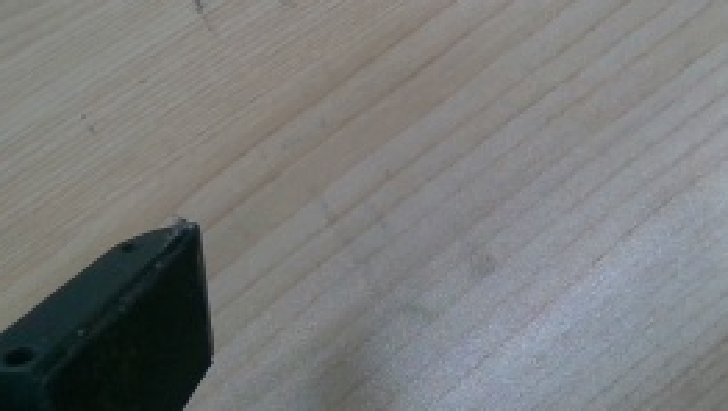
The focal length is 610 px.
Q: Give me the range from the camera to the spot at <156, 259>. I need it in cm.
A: I'd estimate 8.5 centimetres.
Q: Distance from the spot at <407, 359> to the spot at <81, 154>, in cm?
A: They're about 10.7 centimetres apart.
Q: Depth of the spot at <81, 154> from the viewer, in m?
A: 0.172 metres, roughly.
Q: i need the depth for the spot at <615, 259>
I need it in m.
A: The camera is 0.122 metres from the spot at <615, 259>.
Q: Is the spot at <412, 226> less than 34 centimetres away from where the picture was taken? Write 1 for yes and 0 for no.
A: 1
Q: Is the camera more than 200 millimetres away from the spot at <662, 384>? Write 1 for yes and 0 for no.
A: 0
